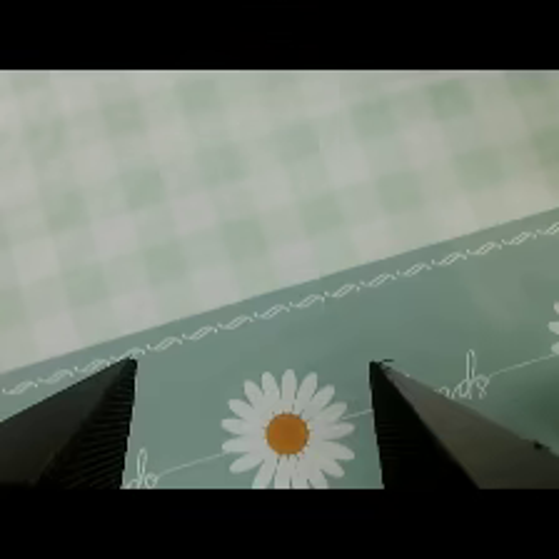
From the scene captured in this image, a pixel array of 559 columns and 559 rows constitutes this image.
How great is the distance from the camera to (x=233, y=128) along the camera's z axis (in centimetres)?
58.6

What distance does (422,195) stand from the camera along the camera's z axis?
1.876 feet

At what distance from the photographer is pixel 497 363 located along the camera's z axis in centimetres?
54.6

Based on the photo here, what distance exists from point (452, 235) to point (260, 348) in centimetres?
21.0

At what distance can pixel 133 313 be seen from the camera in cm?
56.0

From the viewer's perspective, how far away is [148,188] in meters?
0.578

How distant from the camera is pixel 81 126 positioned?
0.589m

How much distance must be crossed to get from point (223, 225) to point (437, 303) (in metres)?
0.213

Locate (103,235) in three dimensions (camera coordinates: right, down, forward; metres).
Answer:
(-0.150, -0.051, 0.572)

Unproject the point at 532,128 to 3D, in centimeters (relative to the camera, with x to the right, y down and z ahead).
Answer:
(26.4, -15.6, 58.1)

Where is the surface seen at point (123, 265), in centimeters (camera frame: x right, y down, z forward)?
(-12.9, -2.2, 56.7)

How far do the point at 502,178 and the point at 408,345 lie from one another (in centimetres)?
18.7

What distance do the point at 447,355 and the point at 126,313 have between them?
0.299 m

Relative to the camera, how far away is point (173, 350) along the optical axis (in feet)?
1.815

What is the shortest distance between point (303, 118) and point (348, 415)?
287mm

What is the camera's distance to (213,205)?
57.4 cm

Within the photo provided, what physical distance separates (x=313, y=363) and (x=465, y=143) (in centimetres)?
25.9

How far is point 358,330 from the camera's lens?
1.811 ft
